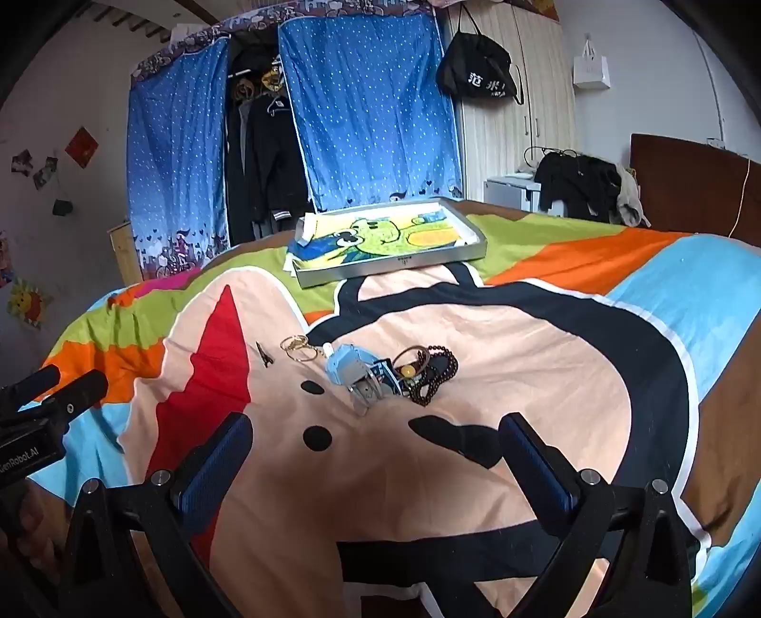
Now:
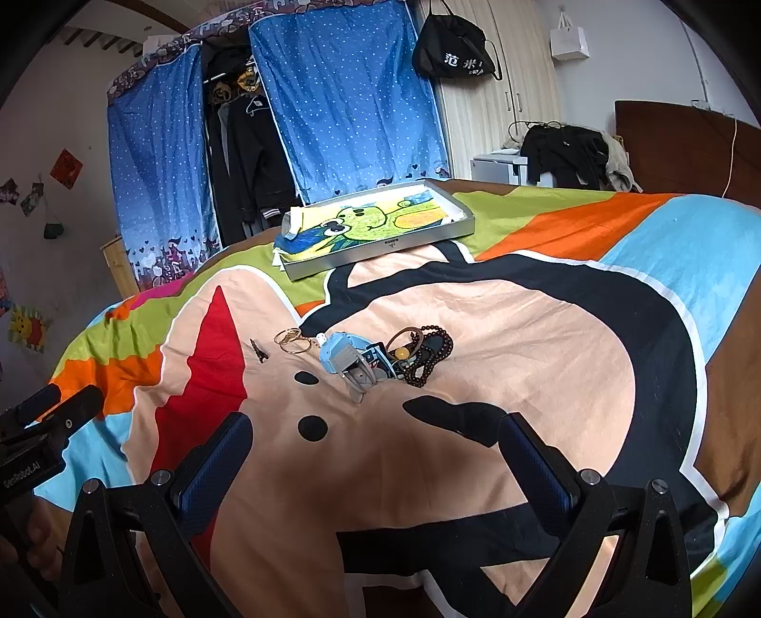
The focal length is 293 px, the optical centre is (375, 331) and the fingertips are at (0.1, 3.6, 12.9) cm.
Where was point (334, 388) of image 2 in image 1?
[339, 400]
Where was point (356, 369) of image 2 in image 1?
[363, 383]
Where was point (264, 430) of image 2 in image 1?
[267, 435]
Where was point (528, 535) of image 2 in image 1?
[521, 554]
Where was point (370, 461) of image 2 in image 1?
[373, 475]
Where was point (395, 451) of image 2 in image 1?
[398, 467]
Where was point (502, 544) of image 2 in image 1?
[496, 561]
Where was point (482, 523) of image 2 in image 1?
[478, 540]
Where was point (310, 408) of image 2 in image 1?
[315, 417]
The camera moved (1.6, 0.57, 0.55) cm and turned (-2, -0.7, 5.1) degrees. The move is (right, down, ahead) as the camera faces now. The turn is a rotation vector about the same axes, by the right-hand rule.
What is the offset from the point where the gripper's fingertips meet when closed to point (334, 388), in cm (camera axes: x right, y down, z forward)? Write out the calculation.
Same point in image 1: (339, 400)
Lens distortion: small
With the camera's turn undone = (339, 400) rotated by (2, 0.7, -5.1) degrees = (349, 392)
Shift in x = 349 - 334 = 15 px
Pixels from centre = 349 - 375 = -26 px
Depth = (focal length * move right - pixels from centre * move ahead) / shift = (293 * 1.6 - (-26) * 0.55) / 15 = (468.8 - (-14.3)) / 15 = 483.1 / 15 = 32.2 cm
Right of the camera ≈ -4.6 cm
Down from the camera ≈ 6.5 cm
From the fingertips = (right, down, depth) - fingertips = (-4.6, 6.5, 32.2) - (0.1, 3.6, 12.9) = (-4.7, 2.9, 19.3) cm
Would closing now pinch that exact spot? no
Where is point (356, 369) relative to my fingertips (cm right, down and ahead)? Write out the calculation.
Same point in image 1: (363, 383)
Lens distortion: small
With the camera's turn undone = (363, 383) rotated by (2, 0.7, -5.1) degrees = (371, 373)
Shift in x = 371 - 356 = 15 px
Pixels from centre = 371 - 375 = -4 px
Depth = (focal length * move right - pixels from centre * move ahead) / shift = (293 * 1.6 - (-4) * 0.55) / 15 = (468.8 - (-2.2)) / 15 = 471 / 15 = 31.4 cm
Right of the camera = (x - centre x) * depth / focal length = (356 - 375) * 31.4 / 293 = -2.0 cm
Down from the camera = (y - centre y) * depth / focal length = (369 - 331) * 31.4 / 293 = 4.1 cm
From the fingertips = (right, down, depth) - fingertips = (-2.0, 4.1, 31.4) - (0.1, 3.6, 12.9) = (-2.1, 0.5, 18.5) cm
Would closing now pinch that exact spot? no
